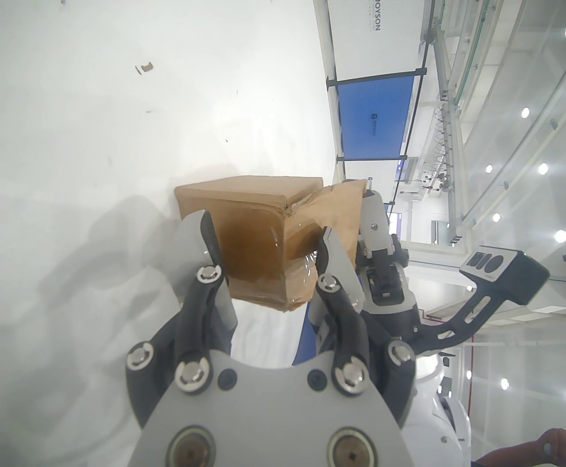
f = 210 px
1. How far does the tiny brown scrap at (146, 67) sit from point (431, 147)?
A. 151.8 in
B. 294.5 in
B
2. Tell me the distance from the viewpoint to the tiny brown scrap at (146, 67).
A. 3.0 in
B. 4.4 in
C. 2.0 in
D. 6.4 in
B
3. Identify whichever of point (281, 14) and point (154, 65) lies farther from the camera.
A. point (154, 65)
B. point (281, 14)
B
4. How far does point (315, 253) lie from the point of view of this shot?
A. 2.3 in
B. 0.5 in
C. 5.0 in
D. 1.1 in
C
